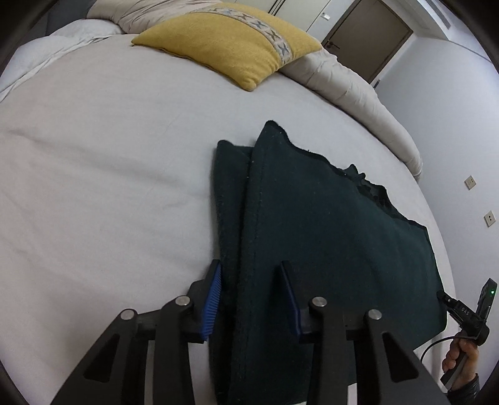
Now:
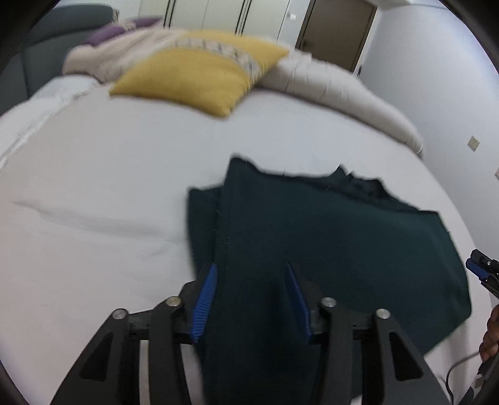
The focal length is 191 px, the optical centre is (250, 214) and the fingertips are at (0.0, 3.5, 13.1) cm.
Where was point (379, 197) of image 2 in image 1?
[381, 202]
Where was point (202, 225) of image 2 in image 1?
[233, 183]
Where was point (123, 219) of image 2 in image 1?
[137, 161]
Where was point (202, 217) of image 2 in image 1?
[233, 175]
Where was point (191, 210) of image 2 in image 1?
[222, 165]
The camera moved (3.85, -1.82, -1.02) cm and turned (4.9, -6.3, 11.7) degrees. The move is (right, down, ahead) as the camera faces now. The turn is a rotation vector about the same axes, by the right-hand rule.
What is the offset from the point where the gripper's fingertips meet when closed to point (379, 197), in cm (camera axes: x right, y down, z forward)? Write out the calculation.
Same point in image 1: (381, 202)
Lens distortion: too large to triangulate
Estimated depth ≈ 25.6 cm
Right of the camera ≈ 20.8 cm
Down from the camera ≈ -2.8 cm
From the fingertips = (right, down, depth) - fingertips = (20.8, -2.8, 25.6) - (0.0, 3.5, 13.1) = (20.8, -6.3, 12.5) cm
Would the fingertips close on that exact spot? no
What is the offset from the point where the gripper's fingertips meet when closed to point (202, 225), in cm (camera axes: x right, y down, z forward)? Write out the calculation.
Same point in image 1: (233, 183)
Lens distortion: small
Without the rotation = (233, 183) rotated by (-4.9, 6.3, -11.7) degrees = (250, 201)
Disparity in x = 250 - 202 = 48 px
Pixels from centre = 250 - 250 = 0 px
Depth = (focal length × move right - pixels from centre × move ahead) / disparity = (191 × 3.85 - 0 × (-1.02)) / 48 = (735.35 - 0) / 48 = 735.35 / 48 = 15.3 cm
Right of the camera = (x - centre x) × depth / focal length = (202 - 250) × 15.3 / 191 = -3.8 cm
Down from the camera = (y - centre y) × depth / focal length = (225 - 214) × 15.3 / 191 = 0.9 cm
From the fingertips = (right, down, depth) - fingertips = (-3.8, 0.9, 15.3) - (0.0, 3.5, 13.1) = (-3.8, -2.6, 2.2) cm
Would the fingertips close on that exact spot? no
